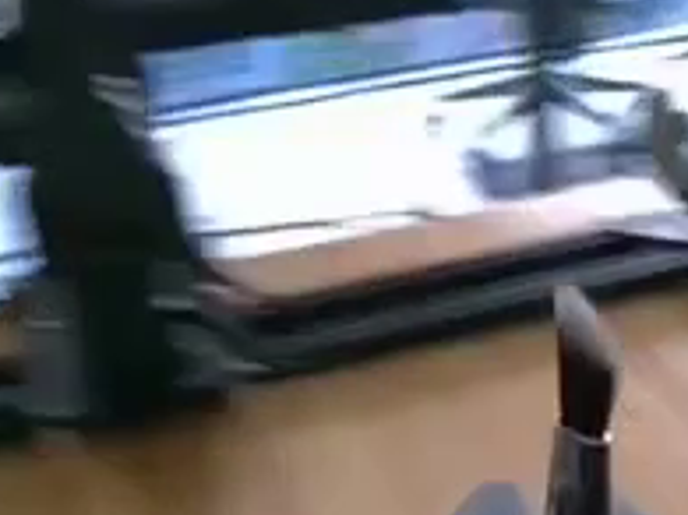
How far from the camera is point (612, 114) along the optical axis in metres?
3.023

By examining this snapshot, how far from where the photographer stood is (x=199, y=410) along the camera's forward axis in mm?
664

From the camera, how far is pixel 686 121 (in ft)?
7.882

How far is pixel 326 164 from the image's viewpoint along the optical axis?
3.318 metres

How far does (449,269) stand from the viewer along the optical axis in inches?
30.39

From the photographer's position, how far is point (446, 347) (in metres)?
0.706

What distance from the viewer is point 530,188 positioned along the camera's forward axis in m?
2.959

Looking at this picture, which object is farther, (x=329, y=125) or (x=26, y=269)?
(x=329, y=125)

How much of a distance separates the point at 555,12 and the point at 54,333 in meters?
2.615

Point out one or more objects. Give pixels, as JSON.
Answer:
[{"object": "makeup brush", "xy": [576, 414]}]

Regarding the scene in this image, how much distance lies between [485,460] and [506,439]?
24 millimetres

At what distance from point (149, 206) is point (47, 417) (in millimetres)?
136

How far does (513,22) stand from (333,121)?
72.7cm

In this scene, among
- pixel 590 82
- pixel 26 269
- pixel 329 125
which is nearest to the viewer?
pixel 26 269

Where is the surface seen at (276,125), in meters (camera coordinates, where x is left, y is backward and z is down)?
(0.198, -3.642, -0.408)

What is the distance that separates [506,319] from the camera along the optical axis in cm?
72.6

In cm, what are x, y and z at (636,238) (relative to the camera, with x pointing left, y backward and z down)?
(-20.5, -78.5, -1.3)
